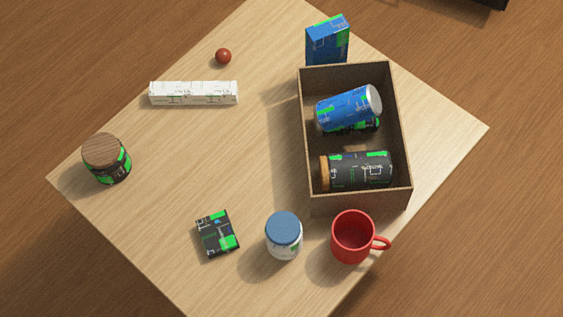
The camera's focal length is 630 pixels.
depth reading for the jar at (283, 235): 4 ft
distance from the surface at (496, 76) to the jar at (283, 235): 4 ft
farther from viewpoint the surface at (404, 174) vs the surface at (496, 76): The surface at (496, 76)
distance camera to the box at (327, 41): 4 ft
